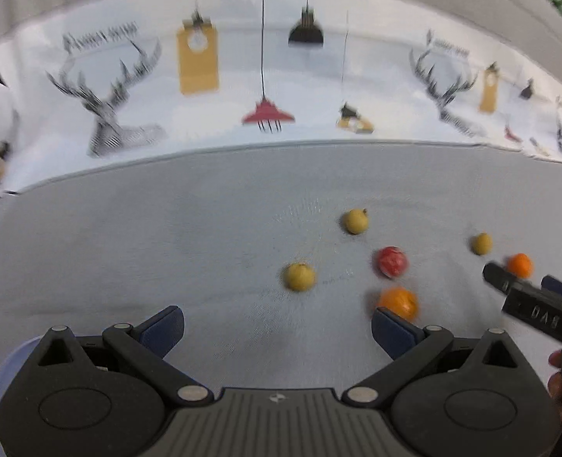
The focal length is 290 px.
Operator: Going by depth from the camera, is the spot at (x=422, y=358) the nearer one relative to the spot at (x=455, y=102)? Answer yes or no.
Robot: yes
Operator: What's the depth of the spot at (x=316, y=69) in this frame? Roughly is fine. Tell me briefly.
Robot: The depth is 42 cm.
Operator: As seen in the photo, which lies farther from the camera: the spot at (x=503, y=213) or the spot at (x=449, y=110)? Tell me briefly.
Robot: The spot at (x=449, y=110) is further.
